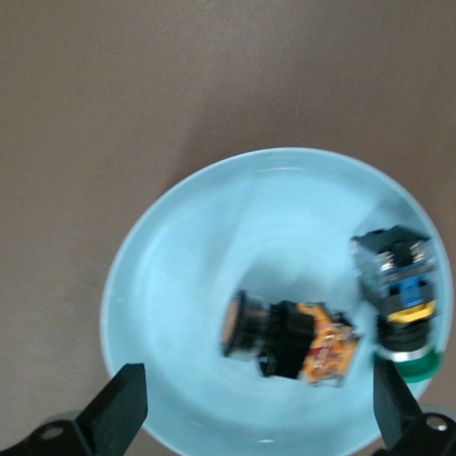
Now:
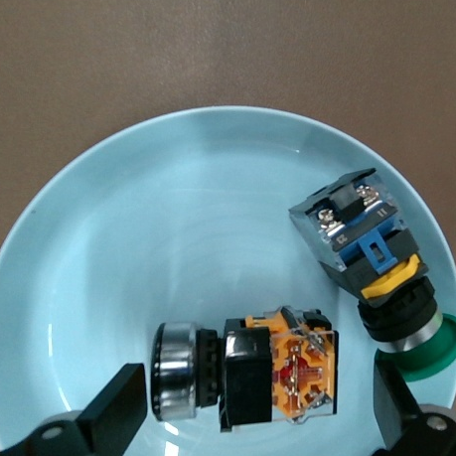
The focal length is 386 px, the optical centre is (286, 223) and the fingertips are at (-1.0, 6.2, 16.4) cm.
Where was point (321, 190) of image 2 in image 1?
[381, 231]
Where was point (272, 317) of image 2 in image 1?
[316, 308]
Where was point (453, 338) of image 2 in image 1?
[431, 363]
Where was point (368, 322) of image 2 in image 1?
[381, 334]
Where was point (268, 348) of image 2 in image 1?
[312, 331]
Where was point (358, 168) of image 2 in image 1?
[412, 224]
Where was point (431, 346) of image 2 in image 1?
[415, 364]
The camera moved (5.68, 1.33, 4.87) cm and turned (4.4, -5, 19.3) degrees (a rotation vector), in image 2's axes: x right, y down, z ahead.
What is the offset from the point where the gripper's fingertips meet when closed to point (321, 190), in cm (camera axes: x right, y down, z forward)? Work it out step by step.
In image 1: (381, 231)
Lens distortion: small
Without the rotation = (381, 231) rotated by (-4.4, 5, -19.3) degrees = (419, 222)
Shift in x = 419 - 321 = 98 px
Pixels from centre = 419 - 286 = 133 px
Depth = (focal length * move right - pixels from centre * move ahead) / shift = (386 * 5.68 - 133 * 4.87) / 98 = (2192.48 - 647.71) / 98 = 1544.77 / 98 = 15.8 cm
Right of the camera = (x - centre x) * depth / focal length = (321 - 286) * 15.8 / 386 = 1.4 cm
Down from the camera = (y - centre y) * depth / focal length = (190 - 223) * 15.8 / 386 = -1.4 cm
From the fingertips = (right, down, depth) - fingertips = (1.4, -1.4, 15.8) - (-1.0, 6.2, 16.4) = (2.4, -7.6, -0.6) cm
If I closed now, would that point be between the fingertips? no
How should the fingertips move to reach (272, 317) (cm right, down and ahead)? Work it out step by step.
In image 1: (316, 308)
Lens distortion: small
Without the rotation = (316, 308) rotated by (-4.4, 5, -19.3) degrees = (383, 319)
Shift in x = 383 - 272 = 111 px
Pixels from centre = 383 - 286 = 97 px
Depth = (focal length * move right - pixels from centre * move ahead) / shift = (386 * 5.68 - 97 * 4.87) / 111 = (2192.48 - 472.39) / 111 = 1720.09 / 111 = 15.5 cm
Right of the camera = (x - centre x) * depth / focal length = (272 - 286) * 15.5 / 386 = -0.6 cm
Down from the camera = (y - centre y) * depth / focal length = (317 - 223) * 15.5 / 386 = 3.8 cm
From the fingertips = (right, down, depth) - fingertips = (-0.6, 3.8, 15.5) - (-1.0, 6.2, 16.4) = (0.4, -2.4, -0.9) cm
If I closed now, would that point be between the fingertips? no
